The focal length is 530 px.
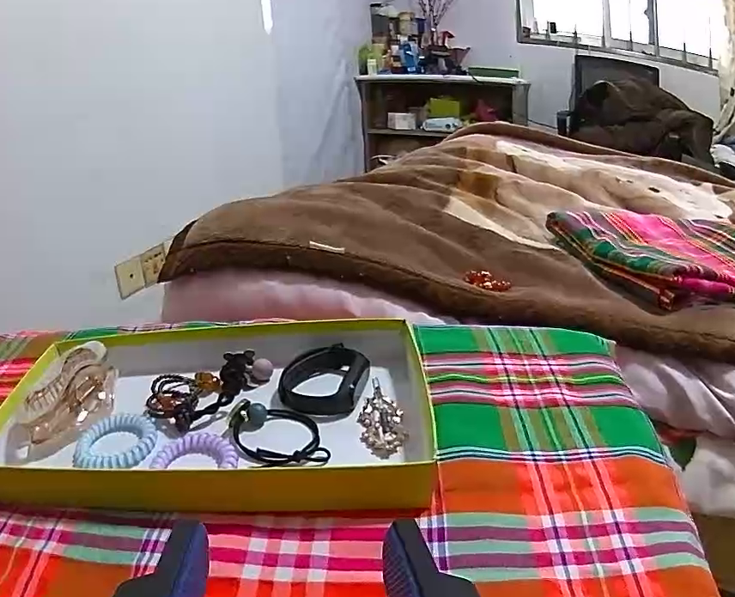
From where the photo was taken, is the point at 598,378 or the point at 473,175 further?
the point at 473,175

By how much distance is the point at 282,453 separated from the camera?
0.292m

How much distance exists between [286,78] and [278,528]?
1.813 metres

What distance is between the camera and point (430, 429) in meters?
0.267

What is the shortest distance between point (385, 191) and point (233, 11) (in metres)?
1.137

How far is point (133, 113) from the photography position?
1186 millimetres

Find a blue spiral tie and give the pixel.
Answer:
(116, 440)

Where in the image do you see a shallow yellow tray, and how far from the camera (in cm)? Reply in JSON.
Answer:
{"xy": [202, 490], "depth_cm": 24.1}

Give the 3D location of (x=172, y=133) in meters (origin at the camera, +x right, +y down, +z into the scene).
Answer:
(-0.507, -0.467, 1.324)

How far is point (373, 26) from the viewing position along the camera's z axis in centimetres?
238.6

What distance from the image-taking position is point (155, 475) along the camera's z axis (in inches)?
9.27

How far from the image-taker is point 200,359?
37.5cm

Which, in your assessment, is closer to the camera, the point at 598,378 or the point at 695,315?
the point at 598,378

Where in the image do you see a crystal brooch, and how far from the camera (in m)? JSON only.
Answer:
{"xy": [381, 421], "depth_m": 0.315}

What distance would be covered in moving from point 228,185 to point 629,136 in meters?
1.604

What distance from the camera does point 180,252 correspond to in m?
0.616

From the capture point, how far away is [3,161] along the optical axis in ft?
2.859

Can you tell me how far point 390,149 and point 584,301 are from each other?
200.0 centimetres

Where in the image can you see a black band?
[325,374]

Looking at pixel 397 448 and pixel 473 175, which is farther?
pixel 473 175

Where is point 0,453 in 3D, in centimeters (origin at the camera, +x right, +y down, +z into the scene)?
(-23.9, 9.2, 27.4)
